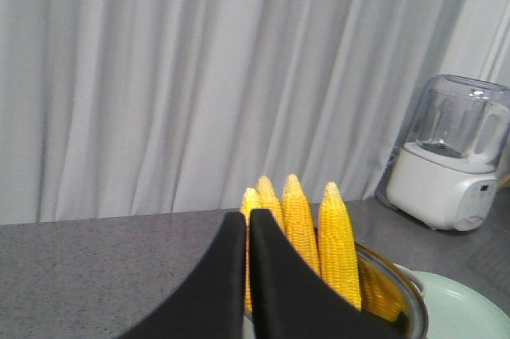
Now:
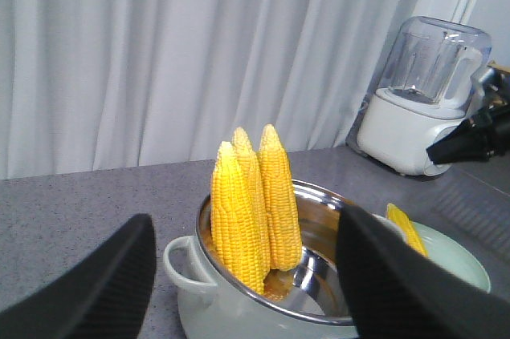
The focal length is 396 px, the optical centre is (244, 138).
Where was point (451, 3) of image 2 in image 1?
[477, 61]
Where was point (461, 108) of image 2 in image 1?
[491, 163]
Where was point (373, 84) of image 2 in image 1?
[401, 138]
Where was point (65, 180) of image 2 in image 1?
[105, 224]
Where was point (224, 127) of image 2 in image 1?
[253, 176]
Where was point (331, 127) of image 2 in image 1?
[359, 180]
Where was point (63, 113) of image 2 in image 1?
[108, 161]
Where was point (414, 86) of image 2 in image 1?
[442, 141]
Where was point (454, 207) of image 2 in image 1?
[488, 265]
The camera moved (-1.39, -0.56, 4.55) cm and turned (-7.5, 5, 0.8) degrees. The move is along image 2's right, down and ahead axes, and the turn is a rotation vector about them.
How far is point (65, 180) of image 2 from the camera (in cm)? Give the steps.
Match in image 1: (105, 224)
Lens distortion: small
Without the rotation = (105, 224) rotated by (7.5, -5, -0.8) degrees = (69, 175)
Shift in y = 175 - 180 = -5 px, too small to triangulate
Depth by eye ≈ 68.0 cm
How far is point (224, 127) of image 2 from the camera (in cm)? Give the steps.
Match in image 1: (253, 176)
Lens distortion: small
Without the rotation = (253, 176) rotated by (7.5, -5, -0.8) degrees = (219, 124)
Shift in x = 219 - 224 = -5 px, too small to triangulate
Depth by eye ≈ 84.1 cm
